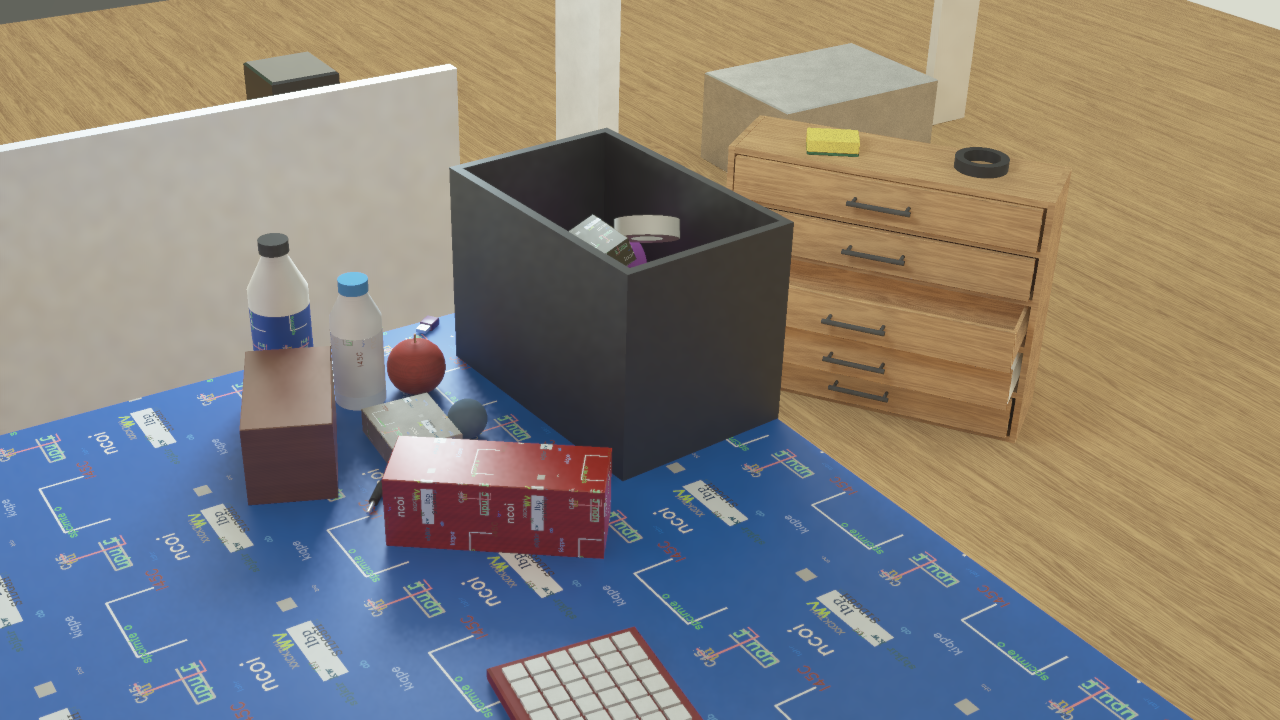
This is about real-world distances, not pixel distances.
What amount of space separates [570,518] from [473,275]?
35.4cm

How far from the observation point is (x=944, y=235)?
3.13 m

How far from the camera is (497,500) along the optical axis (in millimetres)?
1367

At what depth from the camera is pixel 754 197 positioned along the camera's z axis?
3.26 metres

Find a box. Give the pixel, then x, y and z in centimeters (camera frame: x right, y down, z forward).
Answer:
[498, 497], at (-12.3, 12.0, 136.5)

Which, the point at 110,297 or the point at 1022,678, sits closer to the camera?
the point at 1022,678

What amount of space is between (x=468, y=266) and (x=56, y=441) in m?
0.44

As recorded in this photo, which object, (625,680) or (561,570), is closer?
(625,680)

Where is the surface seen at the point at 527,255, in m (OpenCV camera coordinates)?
(-0.109, -0.101, 1.521)

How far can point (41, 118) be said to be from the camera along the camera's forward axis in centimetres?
477.9

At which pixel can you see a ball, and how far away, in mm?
(468, 417), 1534 mm

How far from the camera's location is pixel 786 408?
11.145 ft

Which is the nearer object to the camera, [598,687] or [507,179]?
[598,687]

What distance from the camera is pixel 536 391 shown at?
1583 mm

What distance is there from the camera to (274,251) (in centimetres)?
153.2

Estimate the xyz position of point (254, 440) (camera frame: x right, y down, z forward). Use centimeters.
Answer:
(-34.8, 7.3, 141.5)

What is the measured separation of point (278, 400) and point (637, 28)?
4.44 m

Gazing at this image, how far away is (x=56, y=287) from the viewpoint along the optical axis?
1.86 metres

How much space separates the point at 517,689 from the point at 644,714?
0.332 ft
